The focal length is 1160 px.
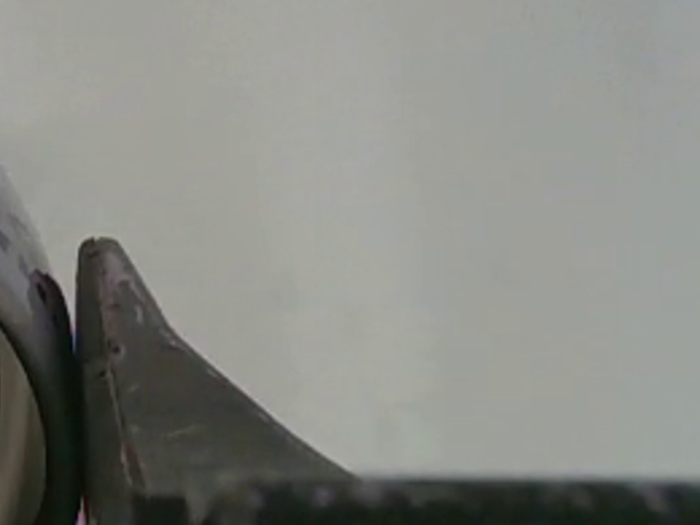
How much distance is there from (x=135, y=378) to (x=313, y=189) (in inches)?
17.32

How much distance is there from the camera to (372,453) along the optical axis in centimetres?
51.7

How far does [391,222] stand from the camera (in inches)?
20.88

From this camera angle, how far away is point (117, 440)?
0.08 m

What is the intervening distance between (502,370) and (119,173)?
18.6cm

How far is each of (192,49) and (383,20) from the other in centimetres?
8.8

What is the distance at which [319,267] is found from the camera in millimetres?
529

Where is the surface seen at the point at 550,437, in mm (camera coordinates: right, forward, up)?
(76, 517, -69)

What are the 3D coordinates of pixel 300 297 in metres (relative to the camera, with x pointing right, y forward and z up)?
(-0.024, 0.527, -0.015)

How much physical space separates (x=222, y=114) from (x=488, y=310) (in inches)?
5.66

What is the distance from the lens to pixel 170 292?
0.53m

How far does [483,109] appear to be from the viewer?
0.54 metres

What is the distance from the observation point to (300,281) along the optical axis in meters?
0.53

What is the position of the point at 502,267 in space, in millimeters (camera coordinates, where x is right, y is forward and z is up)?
(60, 527, -1)

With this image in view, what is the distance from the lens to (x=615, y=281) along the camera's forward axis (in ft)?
1.72

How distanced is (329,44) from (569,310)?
15.3cm

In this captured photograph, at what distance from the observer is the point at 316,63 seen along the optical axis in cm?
54.1
